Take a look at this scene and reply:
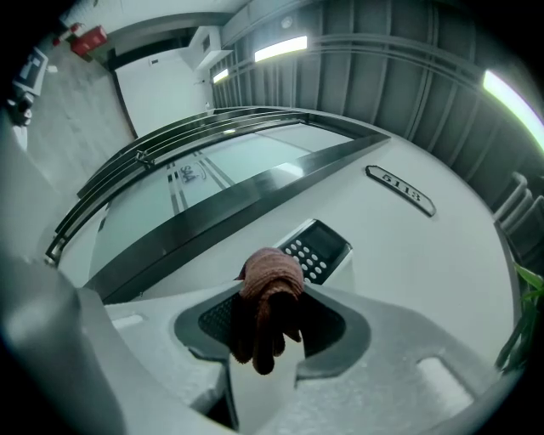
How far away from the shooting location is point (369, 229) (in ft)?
0.707

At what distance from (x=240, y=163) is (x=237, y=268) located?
463mm

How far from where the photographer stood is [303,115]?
3.419ft

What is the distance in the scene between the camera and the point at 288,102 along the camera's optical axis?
1957mm

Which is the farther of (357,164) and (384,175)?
(357,164)

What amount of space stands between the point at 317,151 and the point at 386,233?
0.970 ft

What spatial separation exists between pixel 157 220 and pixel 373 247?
1.801 feet

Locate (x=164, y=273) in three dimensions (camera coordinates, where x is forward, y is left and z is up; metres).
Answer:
(0.162, 0.176, -0.090)

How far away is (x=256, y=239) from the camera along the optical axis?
21.4 cm

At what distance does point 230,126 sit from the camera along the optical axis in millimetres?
725

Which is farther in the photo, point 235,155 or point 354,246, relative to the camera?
point 235,155

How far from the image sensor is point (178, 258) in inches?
6.68

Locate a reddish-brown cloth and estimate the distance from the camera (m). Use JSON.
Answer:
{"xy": [266, 299], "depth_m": 0.076}

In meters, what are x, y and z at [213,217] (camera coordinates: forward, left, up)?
(0.199, 0.097, 0.001)

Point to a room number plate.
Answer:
(401, 189)

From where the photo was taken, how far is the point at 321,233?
0.579 feet

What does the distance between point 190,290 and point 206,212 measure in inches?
5.03

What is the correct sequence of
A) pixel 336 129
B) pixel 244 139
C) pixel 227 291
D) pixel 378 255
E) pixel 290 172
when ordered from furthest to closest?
pixel 336 129
pixel 244 139
pixel 290 172
pixel 378 255
pixel 227 291

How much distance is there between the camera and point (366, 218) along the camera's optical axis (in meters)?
0.233
